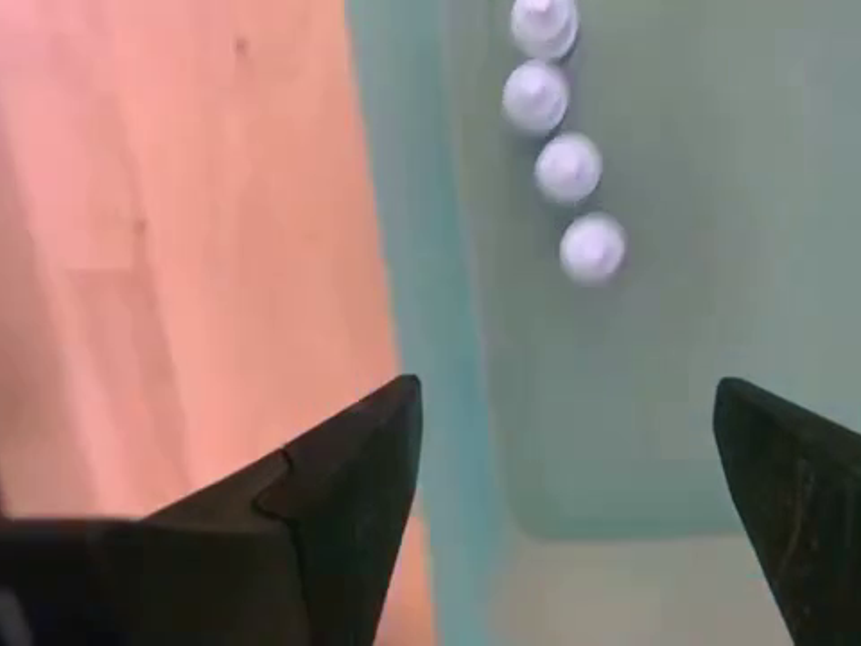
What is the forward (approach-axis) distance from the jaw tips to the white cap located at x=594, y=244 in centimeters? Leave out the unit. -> 5.9
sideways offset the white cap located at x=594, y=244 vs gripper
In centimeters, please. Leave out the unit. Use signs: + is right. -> +1.1
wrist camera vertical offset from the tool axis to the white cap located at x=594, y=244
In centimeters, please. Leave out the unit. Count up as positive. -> +2.0
